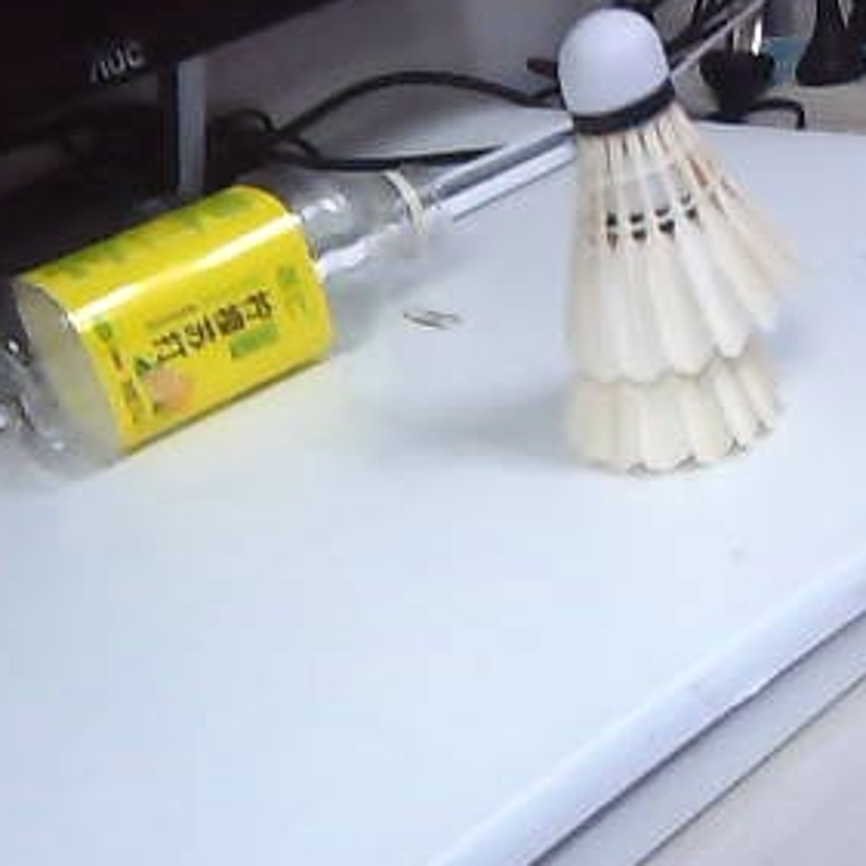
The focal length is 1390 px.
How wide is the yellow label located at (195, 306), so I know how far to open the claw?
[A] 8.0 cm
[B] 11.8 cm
A
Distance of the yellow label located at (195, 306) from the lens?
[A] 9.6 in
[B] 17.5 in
B
